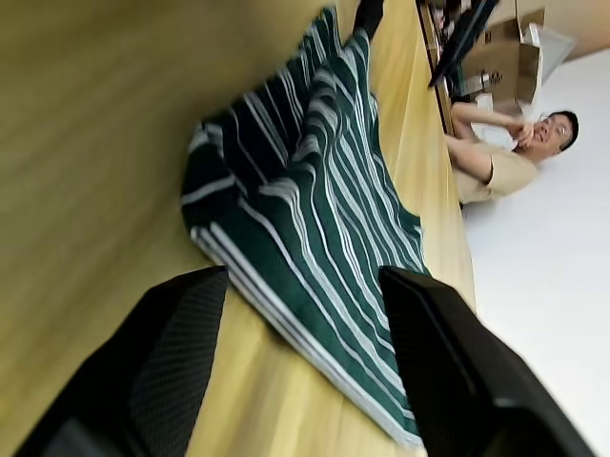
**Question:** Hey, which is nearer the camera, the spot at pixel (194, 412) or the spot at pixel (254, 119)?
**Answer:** the spot at pixel (194, 412)

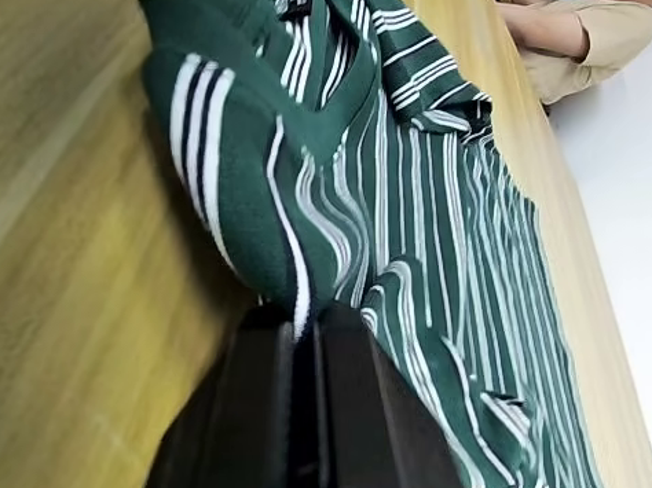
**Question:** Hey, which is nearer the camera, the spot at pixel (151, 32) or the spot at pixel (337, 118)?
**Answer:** the spot at pixel (151, 32)

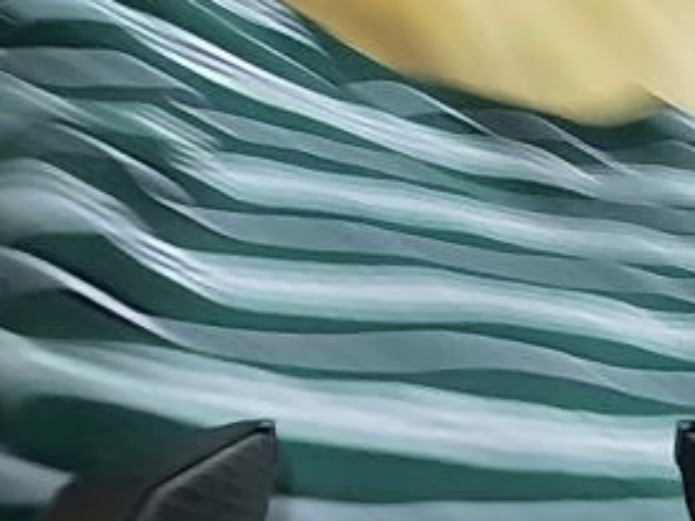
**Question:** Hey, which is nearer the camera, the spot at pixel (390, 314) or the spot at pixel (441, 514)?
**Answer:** the spot at pixel (441, 514)

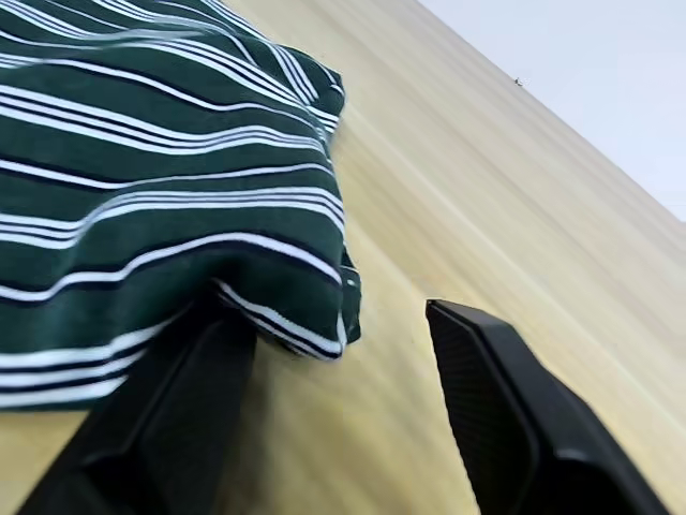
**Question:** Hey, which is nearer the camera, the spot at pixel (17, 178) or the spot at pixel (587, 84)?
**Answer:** the spot at pixel (17, 178)

